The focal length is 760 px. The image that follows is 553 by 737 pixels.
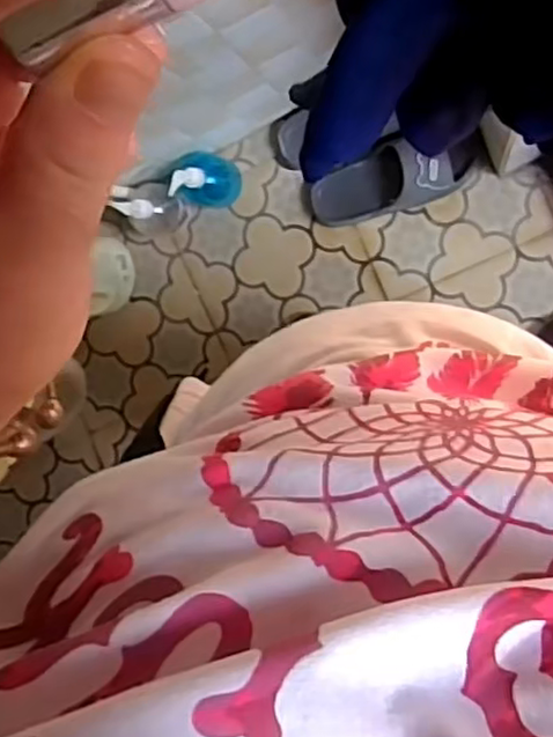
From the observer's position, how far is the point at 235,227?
4.187ft

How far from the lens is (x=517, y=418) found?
257mm

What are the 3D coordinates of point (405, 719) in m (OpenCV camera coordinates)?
(0.031, 0.082, 0.182)

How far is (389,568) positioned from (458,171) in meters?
1.027

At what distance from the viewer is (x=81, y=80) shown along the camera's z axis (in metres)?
0.140

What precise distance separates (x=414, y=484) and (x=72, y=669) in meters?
0.105

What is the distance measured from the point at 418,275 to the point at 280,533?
3.395ft

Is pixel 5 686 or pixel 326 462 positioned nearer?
pixel 5 686

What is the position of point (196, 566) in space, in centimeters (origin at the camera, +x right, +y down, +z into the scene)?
(-2.2, 5.5, 22.2)

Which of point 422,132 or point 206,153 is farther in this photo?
point 206,153

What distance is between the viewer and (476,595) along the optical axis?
0.193 meters

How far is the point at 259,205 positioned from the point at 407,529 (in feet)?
3.593

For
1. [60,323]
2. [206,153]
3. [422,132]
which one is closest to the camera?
[60,323]

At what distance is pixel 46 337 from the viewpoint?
0.182 meters

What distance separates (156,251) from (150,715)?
3.887 ft

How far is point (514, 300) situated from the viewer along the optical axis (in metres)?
1.172

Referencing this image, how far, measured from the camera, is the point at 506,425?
25.4 cm

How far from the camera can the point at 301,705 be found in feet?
0.586

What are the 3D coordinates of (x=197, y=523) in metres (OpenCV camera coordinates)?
(-0.023, 0.046, 0.233)

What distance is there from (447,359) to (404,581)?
0.153 m

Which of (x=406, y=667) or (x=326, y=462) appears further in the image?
(x=326, y=462)

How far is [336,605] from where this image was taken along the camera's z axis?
210 millimetres

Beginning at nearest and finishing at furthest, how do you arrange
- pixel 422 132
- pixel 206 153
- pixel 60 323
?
pixel 60 323
pixel 422 132
pixel 206 153
